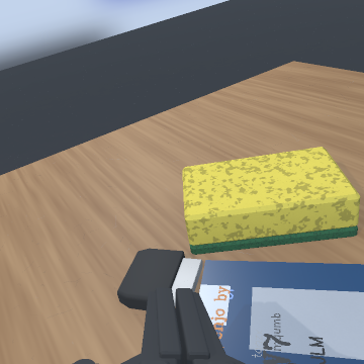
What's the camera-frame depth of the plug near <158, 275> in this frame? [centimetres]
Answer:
Approximately 21.2 centimetres
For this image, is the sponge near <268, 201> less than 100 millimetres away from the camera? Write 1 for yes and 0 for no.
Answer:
0
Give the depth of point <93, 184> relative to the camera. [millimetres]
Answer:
Approximately 326 millimetres
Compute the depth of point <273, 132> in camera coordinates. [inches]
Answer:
Approximately 13.9 inches
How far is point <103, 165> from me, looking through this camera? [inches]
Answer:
Approximately 13.9 inches
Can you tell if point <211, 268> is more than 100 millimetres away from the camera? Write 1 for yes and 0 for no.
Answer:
1
